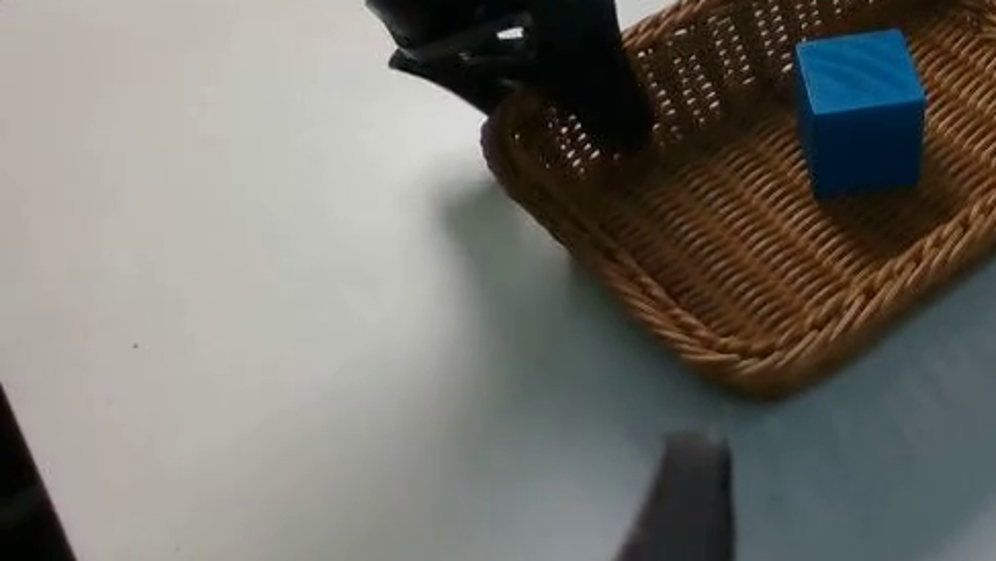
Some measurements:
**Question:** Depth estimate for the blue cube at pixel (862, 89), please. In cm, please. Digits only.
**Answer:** 54.4

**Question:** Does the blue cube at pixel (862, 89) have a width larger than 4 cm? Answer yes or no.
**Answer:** yes

